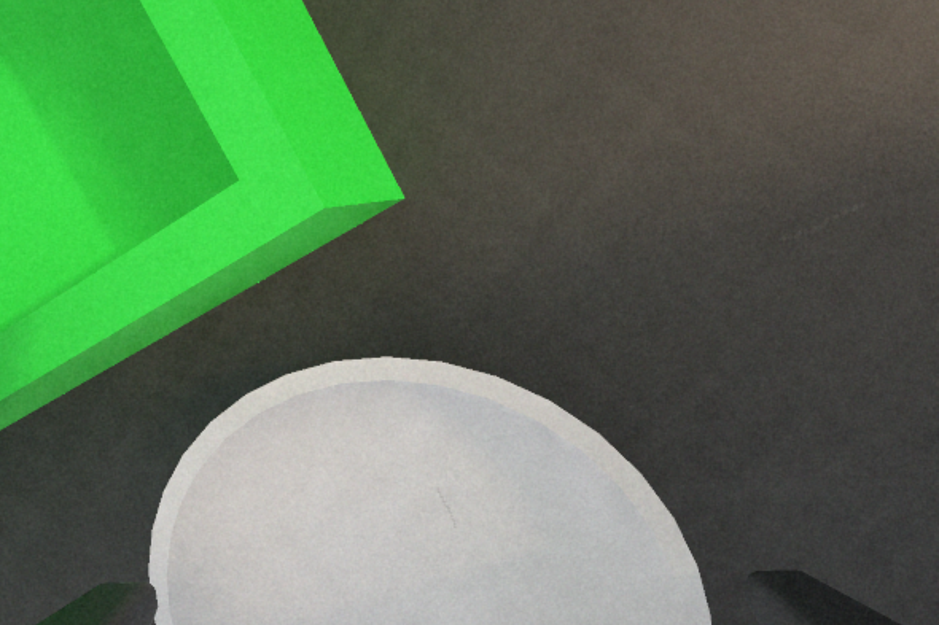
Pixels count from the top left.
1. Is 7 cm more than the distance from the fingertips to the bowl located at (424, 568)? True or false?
true
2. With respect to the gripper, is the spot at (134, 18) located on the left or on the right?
left
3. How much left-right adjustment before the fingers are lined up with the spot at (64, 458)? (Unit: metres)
left by 0.070 m
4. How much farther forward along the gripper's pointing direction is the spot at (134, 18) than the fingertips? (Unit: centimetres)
4.2 cm
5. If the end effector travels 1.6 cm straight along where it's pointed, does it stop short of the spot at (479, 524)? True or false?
true
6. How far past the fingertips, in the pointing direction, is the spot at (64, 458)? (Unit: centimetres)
4.9 cm
